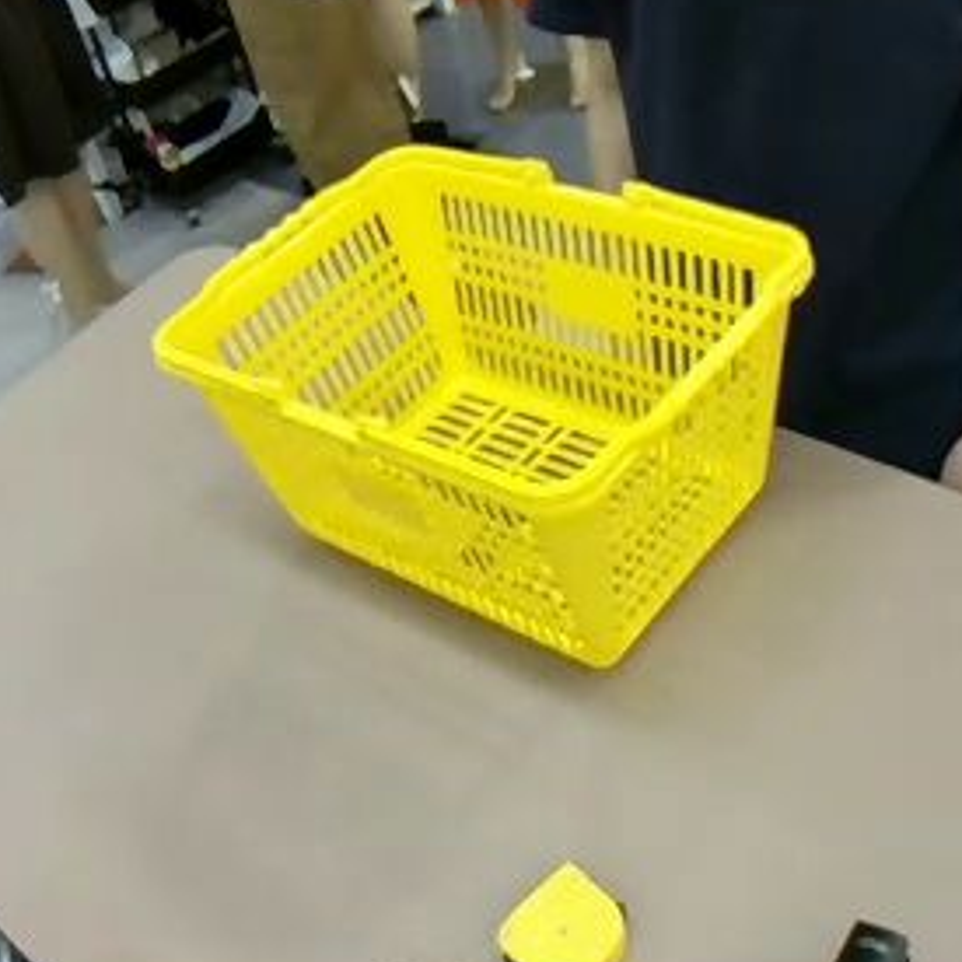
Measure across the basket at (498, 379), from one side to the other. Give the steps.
Physical span ≈ 27.7 cm
Opposite edges: (385, 569), (565, 186)
Span in the image = sqrt((565 - 385)^2 + (569 - 186)^2) = 423 px
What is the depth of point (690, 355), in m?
0.82
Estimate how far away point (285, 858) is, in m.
0.73
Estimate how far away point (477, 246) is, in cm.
86.7
